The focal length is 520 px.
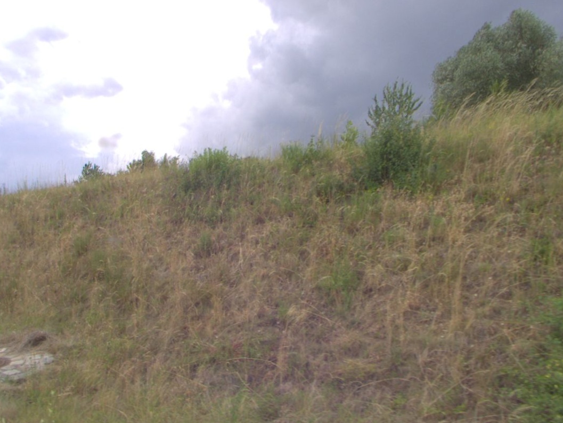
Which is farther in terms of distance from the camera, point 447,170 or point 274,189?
point 274,189

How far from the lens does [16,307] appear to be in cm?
914

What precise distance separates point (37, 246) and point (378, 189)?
25.2 feet

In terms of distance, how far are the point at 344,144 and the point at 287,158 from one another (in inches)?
72.1

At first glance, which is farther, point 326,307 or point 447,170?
point 447,170

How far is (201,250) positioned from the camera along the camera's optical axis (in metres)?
9.14

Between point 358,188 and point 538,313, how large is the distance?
13.1 ft

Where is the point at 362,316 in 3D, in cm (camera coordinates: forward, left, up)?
(671, -103, -129)

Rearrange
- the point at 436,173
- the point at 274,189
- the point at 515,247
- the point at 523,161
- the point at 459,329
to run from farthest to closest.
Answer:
the point at 274,189 > the point at 436,173 > the point at 523,161 > the point at 515,247 > the point at 459,329

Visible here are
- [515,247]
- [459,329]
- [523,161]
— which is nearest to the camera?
[459,329]

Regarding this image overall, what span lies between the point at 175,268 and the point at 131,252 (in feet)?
4.91

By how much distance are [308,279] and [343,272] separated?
647 millimetres

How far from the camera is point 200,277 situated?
8460 millimetres

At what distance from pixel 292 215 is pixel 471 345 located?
13.6 feet

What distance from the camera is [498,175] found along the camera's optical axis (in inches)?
333

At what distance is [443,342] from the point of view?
5984 millimetres

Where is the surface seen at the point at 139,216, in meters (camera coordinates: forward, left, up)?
(11.32, 3.13, -0.10)

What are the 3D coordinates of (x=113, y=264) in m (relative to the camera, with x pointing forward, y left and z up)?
(9.15, 3.03, -0.91)

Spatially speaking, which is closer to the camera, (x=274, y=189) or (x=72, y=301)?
(x=72, y=301)

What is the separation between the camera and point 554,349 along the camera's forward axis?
5.49 m

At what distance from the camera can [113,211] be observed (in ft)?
39.0

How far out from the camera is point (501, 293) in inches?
254

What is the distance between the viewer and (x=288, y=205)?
9359mm
